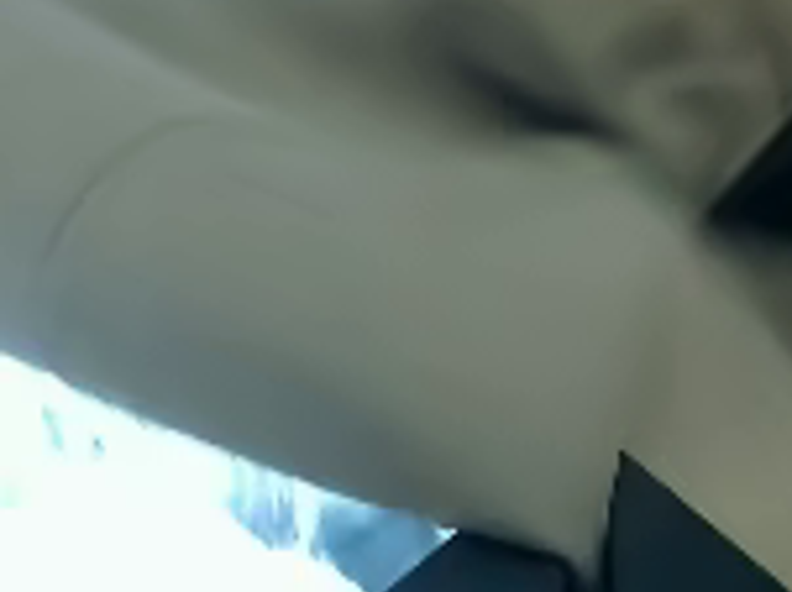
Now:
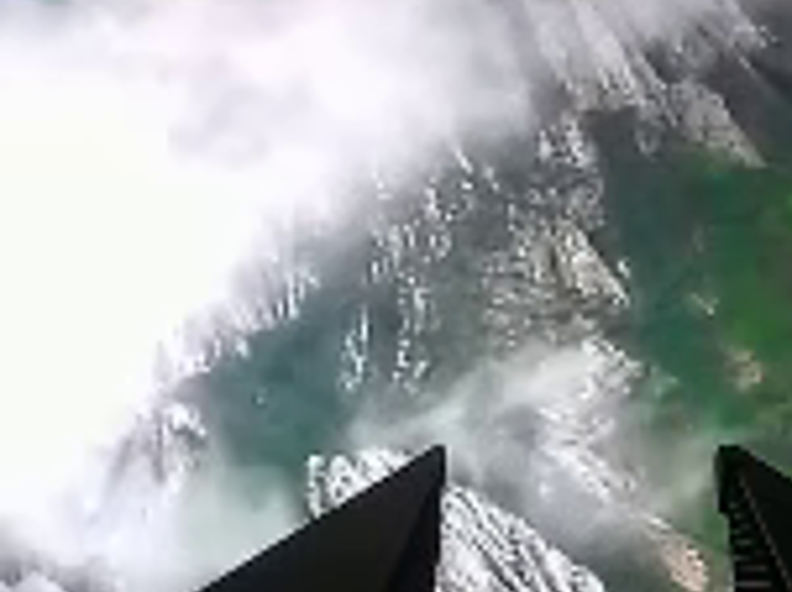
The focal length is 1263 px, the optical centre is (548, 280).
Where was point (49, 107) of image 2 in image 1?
out of view
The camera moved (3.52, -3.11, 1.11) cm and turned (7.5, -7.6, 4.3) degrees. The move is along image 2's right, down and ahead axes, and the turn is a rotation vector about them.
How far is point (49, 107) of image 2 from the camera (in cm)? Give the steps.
Match in image 1: out of view, so can't triangulate
Depth by eye ≈ 45.5 cm
